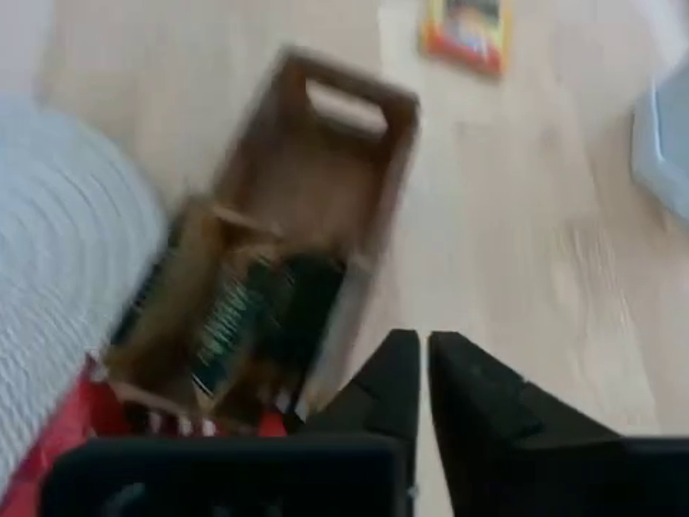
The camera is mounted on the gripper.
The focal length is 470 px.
1. the depth at the surface at (x=329, y=292)?
18.4 cm
2. For the surface at (x=470, y=175) and the surface at (x=134, y=223), which is farther from the camera?
The surface at (x=470, y=175)
3. What's the straight distance from the surface at (x=76, y=332) over to the surface at (x=470, y=175)?
21.7 cm
